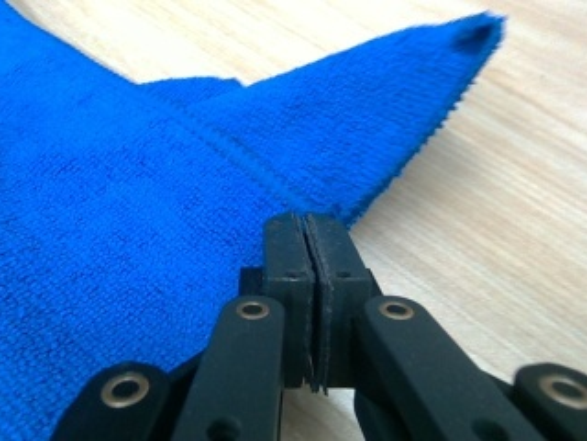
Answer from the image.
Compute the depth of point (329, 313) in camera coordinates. Close to 2.9in.
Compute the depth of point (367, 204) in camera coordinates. Close to 4.4in.
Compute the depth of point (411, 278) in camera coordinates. Close to 4.9in.
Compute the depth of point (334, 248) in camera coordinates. Close to 3.3in.
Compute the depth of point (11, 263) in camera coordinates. Close to 3.7in.
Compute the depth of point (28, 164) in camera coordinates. Close to 4.3in.
